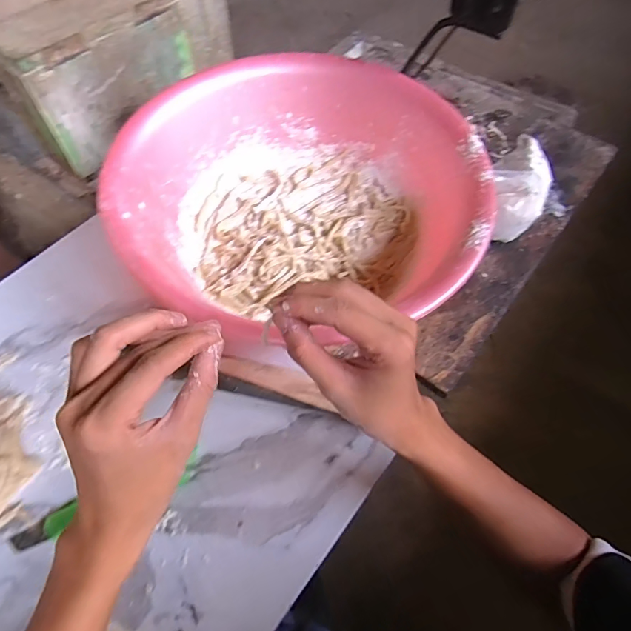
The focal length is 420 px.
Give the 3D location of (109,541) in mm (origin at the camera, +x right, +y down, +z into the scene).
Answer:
(-116, 128, 241)

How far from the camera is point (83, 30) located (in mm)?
727

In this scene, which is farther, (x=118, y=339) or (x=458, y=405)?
(x=458, y=405)

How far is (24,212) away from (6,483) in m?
0.752

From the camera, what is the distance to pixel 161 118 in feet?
1.641

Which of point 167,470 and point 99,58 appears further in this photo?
point 99,58

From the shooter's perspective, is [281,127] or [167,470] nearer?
[167,470]

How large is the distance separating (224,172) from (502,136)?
0.445m

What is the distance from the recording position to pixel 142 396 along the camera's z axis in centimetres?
22.7

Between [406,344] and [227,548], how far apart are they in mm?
251

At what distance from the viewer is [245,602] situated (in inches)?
13.83

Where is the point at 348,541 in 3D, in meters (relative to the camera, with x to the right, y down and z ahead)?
(0.085, 0.583, 1.094)

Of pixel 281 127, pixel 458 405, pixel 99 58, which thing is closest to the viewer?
pixel 281 127

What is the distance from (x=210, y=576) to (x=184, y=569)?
0.077 feet

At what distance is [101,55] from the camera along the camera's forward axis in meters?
0.771

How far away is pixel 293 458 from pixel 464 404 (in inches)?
42.02

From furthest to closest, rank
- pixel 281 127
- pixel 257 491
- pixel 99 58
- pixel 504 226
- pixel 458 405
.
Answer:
pixel 458 405, pixel 99 58, pixel 281 127, pixel 504 226, pixel 257 491

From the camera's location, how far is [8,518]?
0.385 m

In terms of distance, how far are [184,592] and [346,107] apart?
58.6 centimetres

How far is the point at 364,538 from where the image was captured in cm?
108.3

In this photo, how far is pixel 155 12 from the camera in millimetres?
794

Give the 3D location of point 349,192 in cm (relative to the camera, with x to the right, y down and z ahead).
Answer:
(4.7, -16.9, 58.7)

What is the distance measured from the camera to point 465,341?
0.489m
